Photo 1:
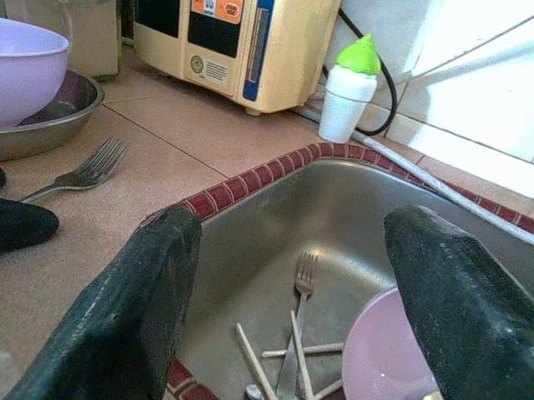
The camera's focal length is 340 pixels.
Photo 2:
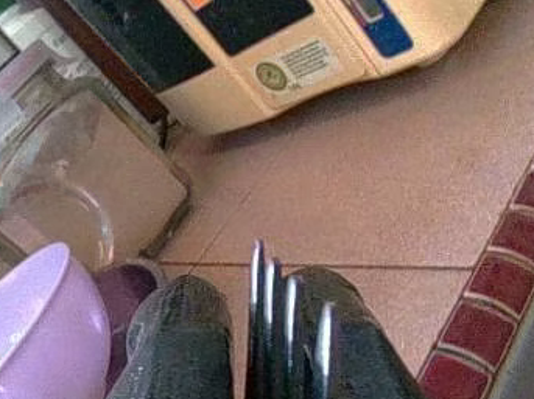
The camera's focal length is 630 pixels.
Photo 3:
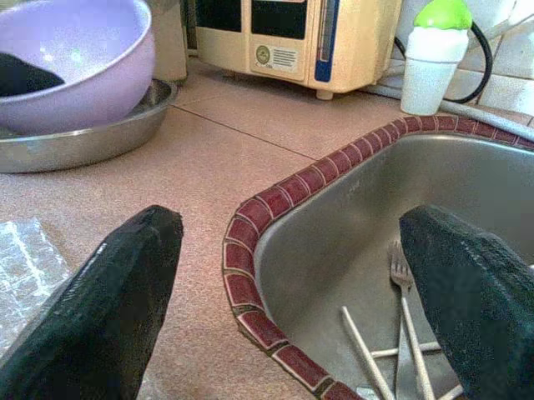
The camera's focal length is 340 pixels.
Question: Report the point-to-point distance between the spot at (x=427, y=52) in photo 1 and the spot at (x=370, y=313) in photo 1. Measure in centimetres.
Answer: 31.3 centimeters

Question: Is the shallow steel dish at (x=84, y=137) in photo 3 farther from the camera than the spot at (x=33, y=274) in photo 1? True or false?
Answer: True

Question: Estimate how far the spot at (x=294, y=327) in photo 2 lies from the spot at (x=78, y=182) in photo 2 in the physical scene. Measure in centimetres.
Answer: 31.5 centimeters

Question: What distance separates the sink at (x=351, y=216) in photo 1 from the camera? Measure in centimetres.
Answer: 39.8 centimeters

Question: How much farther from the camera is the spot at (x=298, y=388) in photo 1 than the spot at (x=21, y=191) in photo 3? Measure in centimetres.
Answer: 9.1 centimeters

